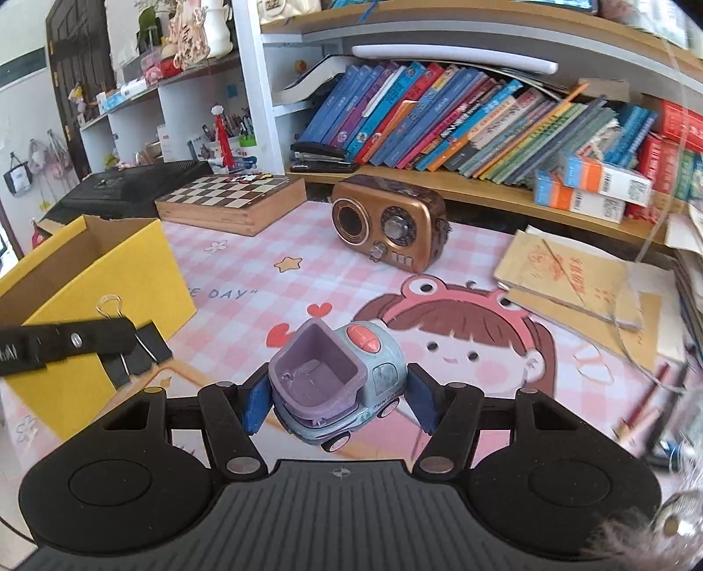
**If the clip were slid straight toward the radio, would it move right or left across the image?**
Right

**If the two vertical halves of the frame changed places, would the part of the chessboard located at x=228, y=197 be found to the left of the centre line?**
No

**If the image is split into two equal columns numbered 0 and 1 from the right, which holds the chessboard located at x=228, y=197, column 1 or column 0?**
Column 1

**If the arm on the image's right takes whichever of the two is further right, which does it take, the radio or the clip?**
The radio

